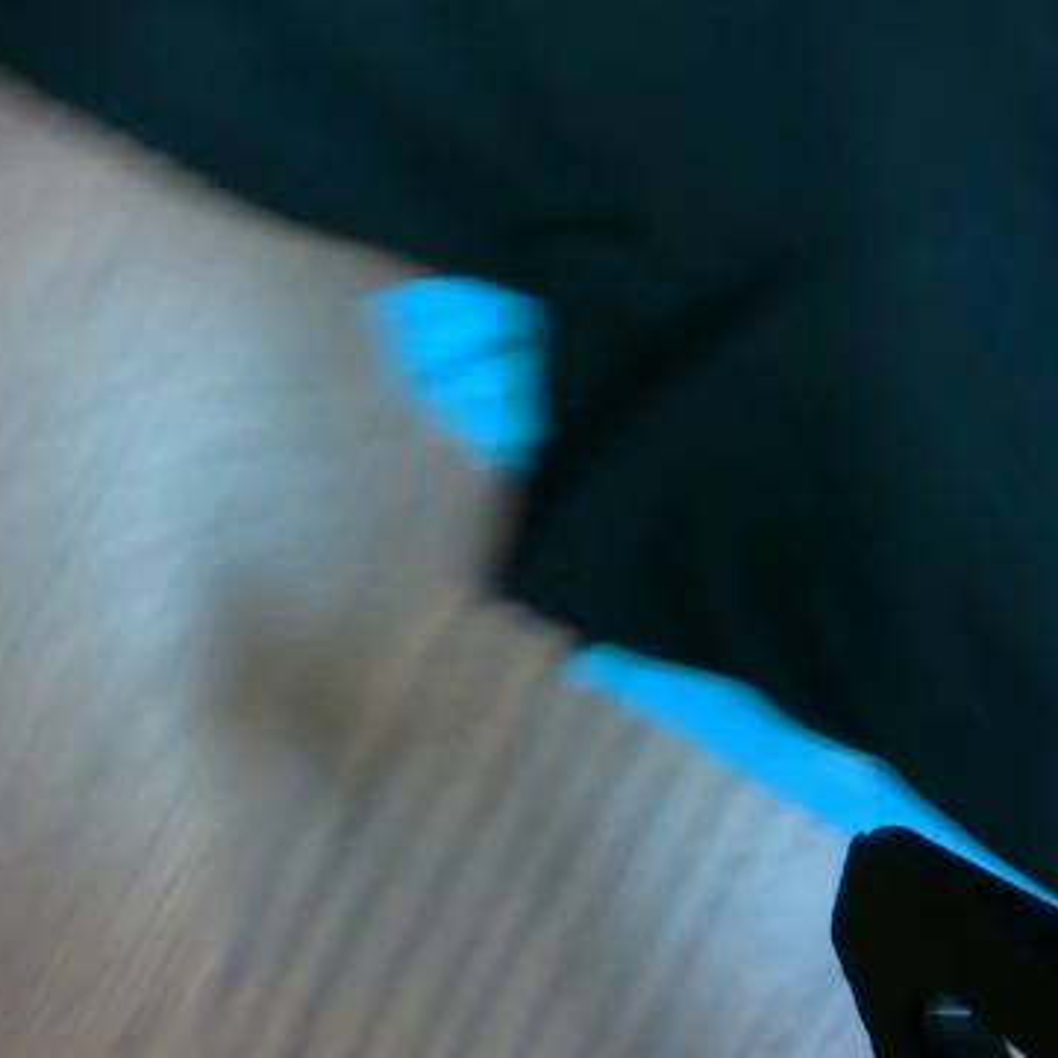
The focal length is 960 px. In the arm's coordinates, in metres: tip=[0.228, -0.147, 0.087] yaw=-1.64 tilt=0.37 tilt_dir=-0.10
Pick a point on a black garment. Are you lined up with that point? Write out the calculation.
Black garment: at (921, 236)
Spot straight below the gripper: (390, 670)
Offset right in the picture ≈ 0.101 m
Offset up in the picture ≈ 0.085 m
Picture right, in the arm's axes = (cos(yaw), sin(yaw)) = (cos(-1.64), sin(-1.64)) = (-0.069, -0.998)
Picture up, in the arm's axes = (-sin(yaw), cos(yaw)) = (0.998, -0.069)
Move = offset right * picture right + offset up * picture up = 0.101 * (-0.069, -0.998) + 0.085 * (0.998, -0.069) = (0.078, -0.107) m
New position = tip + move = (0.228, -0.147) + (0.078, -0.107) = (0.306, -0.254) m
Length of the move = sqrt(0.078^2 + (-0.107)^2) = 0.132 m
Lined up (within 0.02 m)? 0.132 >= 0.02, so no
